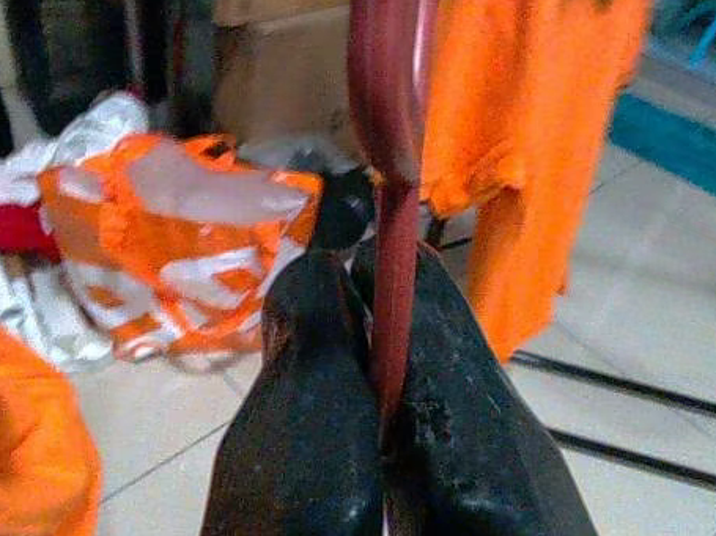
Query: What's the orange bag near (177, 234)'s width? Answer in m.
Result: ~0.335 m.
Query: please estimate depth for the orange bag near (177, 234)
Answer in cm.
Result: ~79.5 cm.
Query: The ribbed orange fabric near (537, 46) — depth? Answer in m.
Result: ~0.560 m.
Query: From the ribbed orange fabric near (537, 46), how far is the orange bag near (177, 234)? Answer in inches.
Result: ~18.3 in.
